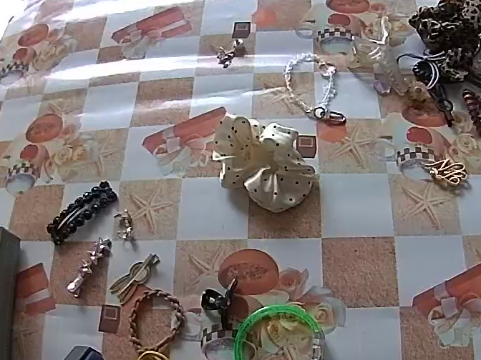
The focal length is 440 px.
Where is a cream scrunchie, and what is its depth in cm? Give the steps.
Pixel: (260, 159)
Edge pixels: (214, 136), (312, 185)
Size in the image = √((312 − 214)² + (185 − 136)²) = 110 px
Actual size ≈ 9.9 cm
Distance = focal length × actual size / size in the image = 440 × 9.9 / 110 = 39.6 cm
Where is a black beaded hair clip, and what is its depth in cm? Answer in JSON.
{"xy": [101, 194], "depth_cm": 41.4}
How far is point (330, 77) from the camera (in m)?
0.46
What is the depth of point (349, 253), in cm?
38.9
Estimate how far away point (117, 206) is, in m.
0.41
